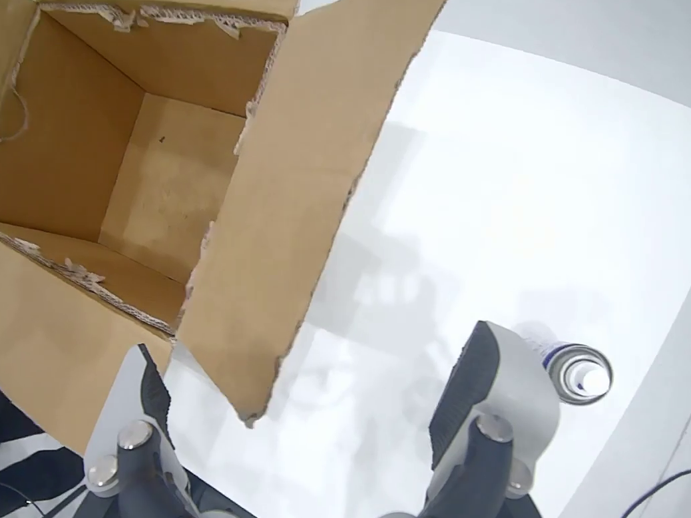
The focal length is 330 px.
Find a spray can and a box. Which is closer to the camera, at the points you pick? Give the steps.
Spray can: pixel (578, 369), depth ≈ 20.5 cm
Box: pixel (152, 147), depth ≈ 42.5 cm
Compare the depths: 20.5 < 42.5
Answer: spray can
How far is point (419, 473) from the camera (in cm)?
33.8
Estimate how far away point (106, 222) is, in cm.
44.7
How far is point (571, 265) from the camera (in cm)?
29.6
